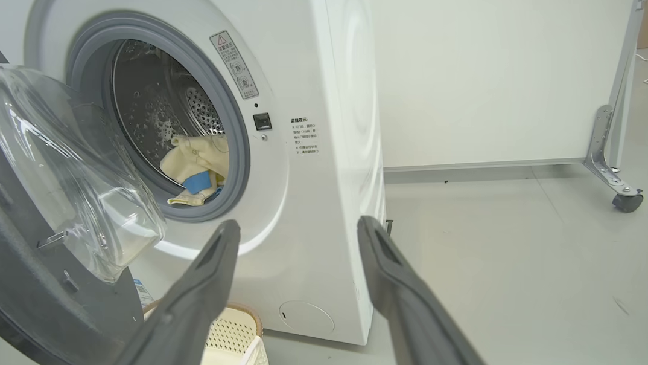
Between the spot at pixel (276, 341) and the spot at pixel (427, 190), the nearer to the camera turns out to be the spot at pixel (276, 341).
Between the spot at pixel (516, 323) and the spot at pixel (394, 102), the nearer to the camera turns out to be the spot at pixel (516, 323).
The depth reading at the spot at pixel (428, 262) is 774 millimeters.
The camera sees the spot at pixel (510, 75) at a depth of 878 millimeters.
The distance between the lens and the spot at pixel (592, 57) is 824 millimeters.
